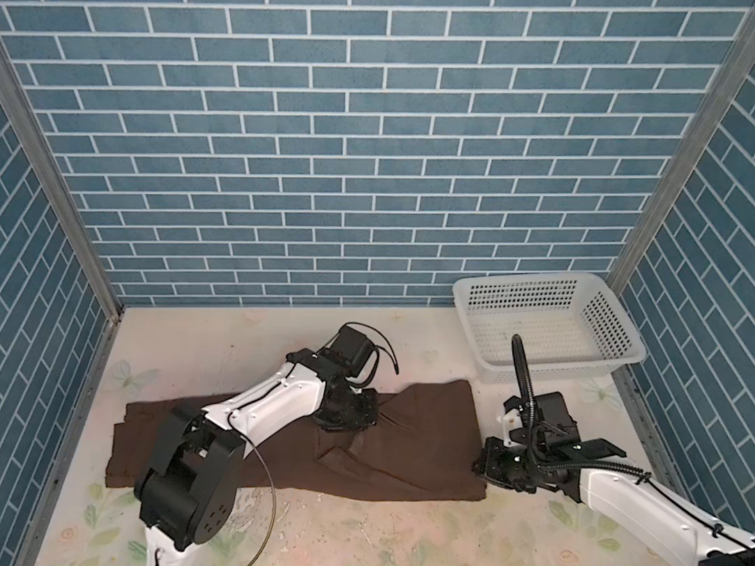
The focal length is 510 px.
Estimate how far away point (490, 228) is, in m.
1.101
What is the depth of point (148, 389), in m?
1.089
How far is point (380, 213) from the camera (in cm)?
106.9
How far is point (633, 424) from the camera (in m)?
1.044
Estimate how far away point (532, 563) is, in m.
0.862
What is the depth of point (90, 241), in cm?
111.5
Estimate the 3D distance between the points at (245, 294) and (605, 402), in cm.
83.9
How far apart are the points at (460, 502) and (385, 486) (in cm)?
13.7
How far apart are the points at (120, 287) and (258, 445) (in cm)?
80.7
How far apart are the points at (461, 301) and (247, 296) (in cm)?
50.9
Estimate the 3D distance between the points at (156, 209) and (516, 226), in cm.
75.8
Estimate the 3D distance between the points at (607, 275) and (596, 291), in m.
0.085
